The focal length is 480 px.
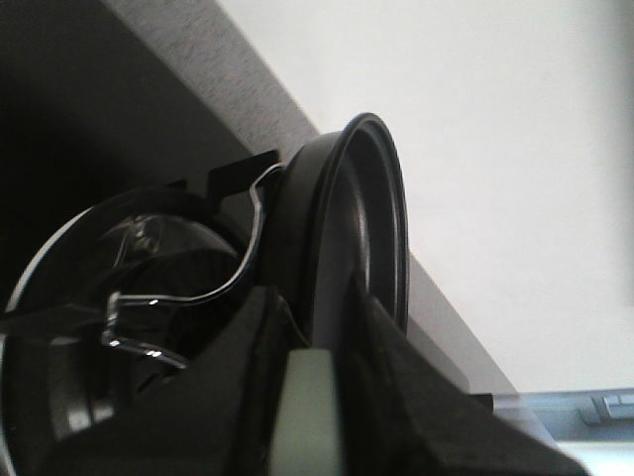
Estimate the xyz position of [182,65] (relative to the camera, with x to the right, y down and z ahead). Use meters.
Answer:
(-0.090, -0.099, 0.324)

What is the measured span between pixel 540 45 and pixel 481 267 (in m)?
0.358

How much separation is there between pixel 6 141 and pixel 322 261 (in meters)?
0.144

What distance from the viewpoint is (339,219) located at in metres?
0.241

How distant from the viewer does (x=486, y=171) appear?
50.1 cm

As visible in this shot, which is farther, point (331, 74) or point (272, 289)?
point (331, 74)

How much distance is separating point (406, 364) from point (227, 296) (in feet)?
0.524

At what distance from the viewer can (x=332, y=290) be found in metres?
0.224

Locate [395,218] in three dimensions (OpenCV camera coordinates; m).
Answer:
(0.043, 0.001, 0.265)

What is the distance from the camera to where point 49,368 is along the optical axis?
0.611 feet

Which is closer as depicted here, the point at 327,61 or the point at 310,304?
the point at 310,304

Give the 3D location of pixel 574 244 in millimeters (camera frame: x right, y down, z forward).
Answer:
(312, 34, 595)

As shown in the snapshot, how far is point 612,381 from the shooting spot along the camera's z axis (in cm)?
97.9

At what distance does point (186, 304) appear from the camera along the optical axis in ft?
0.707

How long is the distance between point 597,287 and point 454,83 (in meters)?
0.431

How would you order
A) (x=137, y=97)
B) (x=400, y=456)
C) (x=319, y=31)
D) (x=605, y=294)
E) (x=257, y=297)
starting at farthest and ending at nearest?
1. (x=605, y=294)
2. (x=319, y=31)
3. (x=137, y=97)
4. (x=257, y=297)
5. (x=400, y=456)

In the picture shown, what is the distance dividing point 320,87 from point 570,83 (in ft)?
0.680

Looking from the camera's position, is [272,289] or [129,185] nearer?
[272,289]

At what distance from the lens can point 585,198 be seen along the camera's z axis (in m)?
0.520

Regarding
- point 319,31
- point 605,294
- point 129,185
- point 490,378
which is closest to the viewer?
point 129,185

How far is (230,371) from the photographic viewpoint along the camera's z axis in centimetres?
7.7

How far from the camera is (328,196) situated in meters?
0.150

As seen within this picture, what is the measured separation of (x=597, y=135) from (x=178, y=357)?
1.371 feet
